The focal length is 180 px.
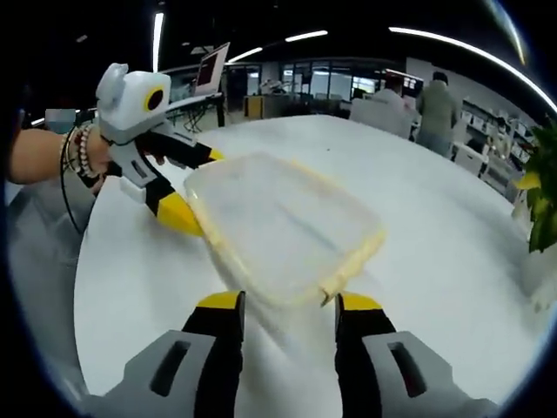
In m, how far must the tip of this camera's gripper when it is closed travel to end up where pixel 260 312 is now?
0.044

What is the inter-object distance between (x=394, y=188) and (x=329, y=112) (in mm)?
4954

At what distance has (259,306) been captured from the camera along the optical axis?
0.142 m

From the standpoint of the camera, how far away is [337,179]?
1.055 feet

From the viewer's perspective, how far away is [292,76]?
449.6 centimetres

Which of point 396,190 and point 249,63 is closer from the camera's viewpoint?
point 396,190

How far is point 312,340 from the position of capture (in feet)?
0.386

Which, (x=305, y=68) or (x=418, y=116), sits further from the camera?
(x=305, y=68)

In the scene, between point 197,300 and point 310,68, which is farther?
point 310,68

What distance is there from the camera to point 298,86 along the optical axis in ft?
14.867

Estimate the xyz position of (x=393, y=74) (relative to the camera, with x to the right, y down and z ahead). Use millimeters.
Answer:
(1706, -2182, 1926)

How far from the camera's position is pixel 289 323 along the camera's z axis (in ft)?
0.425

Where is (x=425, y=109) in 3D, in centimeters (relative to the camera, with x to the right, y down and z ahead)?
(161.4, -119.5, 142.9)

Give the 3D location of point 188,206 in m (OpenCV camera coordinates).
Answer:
(-0.086, -0.005, 0.146)

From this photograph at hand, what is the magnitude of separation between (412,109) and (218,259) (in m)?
2.516

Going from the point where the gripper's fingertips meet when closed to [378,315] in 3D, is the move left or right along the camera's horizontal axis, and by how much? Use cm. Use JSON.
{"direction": "right", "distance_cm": 3.4}

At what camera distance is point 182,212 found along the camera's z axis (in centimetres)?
13.9

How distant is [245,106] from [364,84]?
3476 millimetres

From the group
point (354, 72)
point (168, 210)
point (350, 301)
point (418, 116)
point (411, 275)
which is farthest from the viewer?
point (354, 72)

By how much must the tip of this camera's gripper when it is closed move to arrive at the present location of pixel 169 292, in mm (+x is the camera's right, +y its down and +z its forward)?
(-125, 23, 13)

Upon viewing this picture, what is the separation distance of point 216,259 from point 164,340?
0.135 metres

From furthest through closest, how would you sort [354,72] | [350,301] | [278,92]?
[278,92] > [354,72] > [350,301]

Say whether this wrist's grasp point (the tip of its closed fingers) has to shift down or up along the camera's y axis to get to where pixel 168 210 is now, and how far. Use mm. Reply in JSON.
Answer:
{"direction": "up", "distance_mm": 57}

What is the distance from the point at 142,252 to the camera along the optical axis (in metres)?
0.174

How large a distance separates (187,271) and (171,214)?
2.59 inches

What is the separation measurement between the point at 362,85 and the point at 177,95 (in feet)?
17.900

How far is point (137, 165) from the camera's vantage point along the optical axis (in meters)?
0.127
